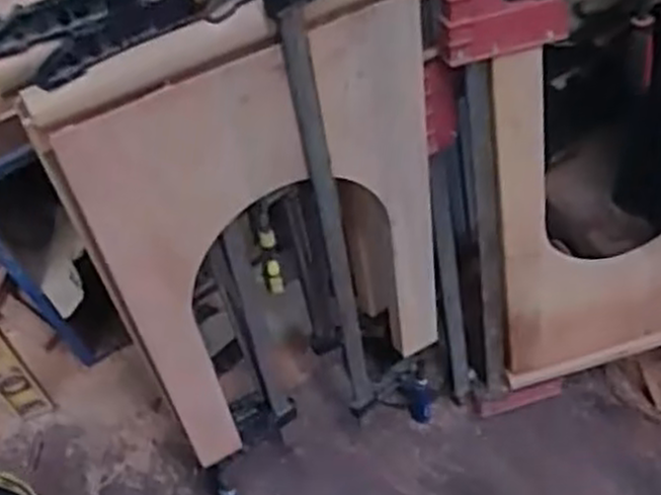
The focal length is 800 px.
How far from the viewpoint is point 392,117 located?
0.874 meters

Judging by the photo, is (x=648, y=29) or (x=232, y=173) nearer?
(x=232, y=173)

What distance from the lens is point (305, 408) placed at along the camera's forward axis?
1307 mm

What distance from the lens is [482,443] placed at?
1238 mm

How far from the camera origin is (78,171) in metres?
0.742

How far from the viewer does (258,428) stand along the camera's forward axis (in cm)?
112.4

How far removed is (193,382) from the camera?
0.943m

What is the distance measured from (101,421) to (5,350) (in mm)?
188

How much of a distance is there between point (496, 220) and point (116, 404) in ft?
2.223

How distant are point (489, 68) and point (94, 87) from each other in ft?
1.460

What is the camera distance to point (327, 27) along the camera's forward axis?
76.8 centimetres

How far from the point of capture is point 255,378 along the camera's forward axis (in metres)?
1.111

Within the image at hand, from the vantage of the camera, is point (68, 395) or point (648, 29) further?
point (68, 395)

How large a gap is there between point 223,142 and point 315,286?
38.4cm

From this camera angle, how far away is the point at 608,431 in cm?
126.4

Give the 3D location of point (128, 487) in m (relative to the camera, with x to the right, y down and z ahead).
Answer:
(-0.312, 0.370, 1.218)

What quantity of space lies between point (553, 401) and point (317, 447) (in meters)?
0.390

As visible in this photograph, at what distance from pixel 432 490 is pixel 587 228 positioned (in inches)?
23.39

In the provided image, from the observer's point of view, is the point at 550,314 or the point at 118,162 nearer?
the point at 118,162

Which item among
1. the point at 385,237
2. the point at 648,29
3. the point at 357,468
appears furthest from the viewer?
the point at 357,468

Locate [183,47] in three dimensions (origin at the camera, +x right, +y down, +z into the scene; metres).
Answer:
(-0.128, -0.173, 0.724)

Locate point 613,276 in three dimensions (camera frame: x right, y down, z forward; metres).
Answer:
(0.422, 0.045, 1.188)

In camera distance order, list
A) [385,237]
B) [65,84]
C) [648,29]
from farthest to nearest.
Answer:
[648,29] > [385,237] > [65,84]
